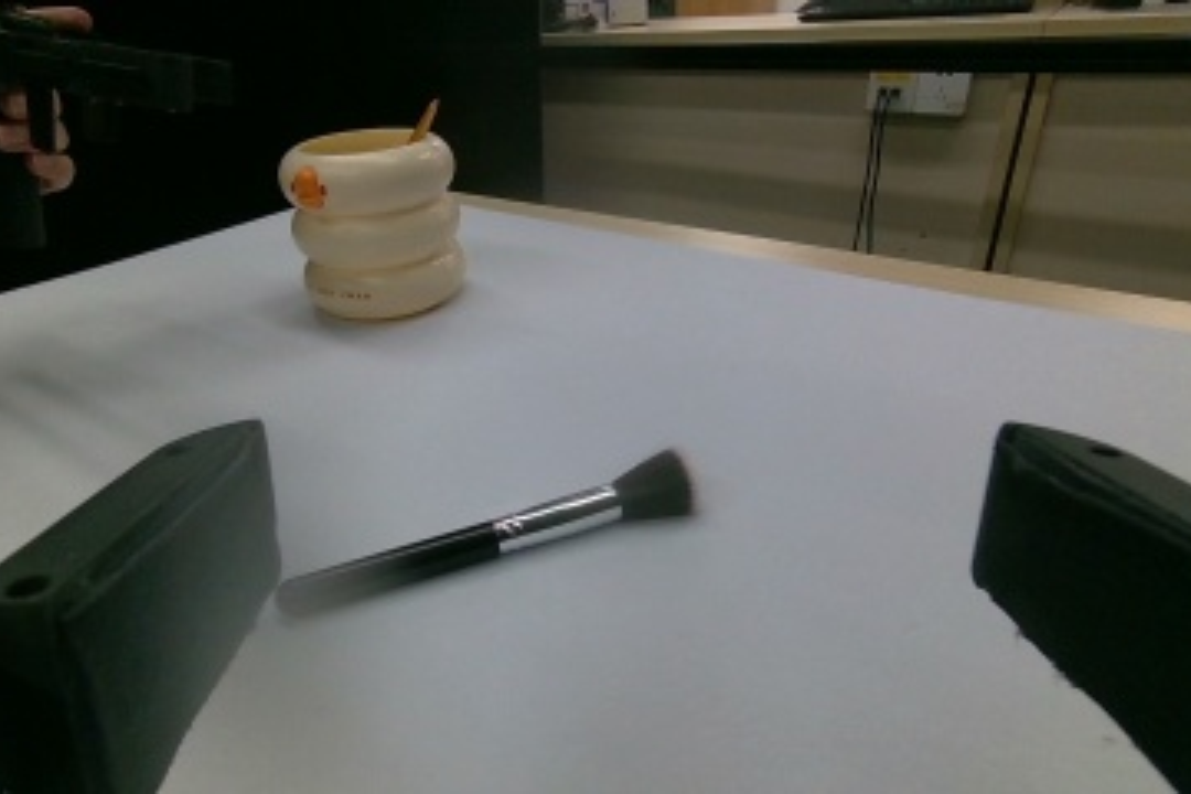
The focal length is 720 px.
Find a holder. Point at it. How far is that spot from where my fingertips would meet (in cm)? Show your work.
Where the fingertips would meet: at (615, 438), depth ~ 11.2 cm
Holder: at (368, 226), depth ~ 40.4 cm
Ahead = object depth - fingertip depth = 40.4 - 11.2 = 29.2 cm
Right of the fingertips ~ -11.5 cm
Down from the fingertips ~ -10.2 cm
Distance = sqrt(ahead**2 + right**2 + down**2) = sqrt(29.2**2 + (-11.5)**2 + (-10.2)**2) = 33.0 cm
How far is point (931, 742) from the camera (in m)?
0.179
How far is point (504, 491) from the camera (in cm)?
28.3
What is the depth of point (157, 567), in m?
0.065
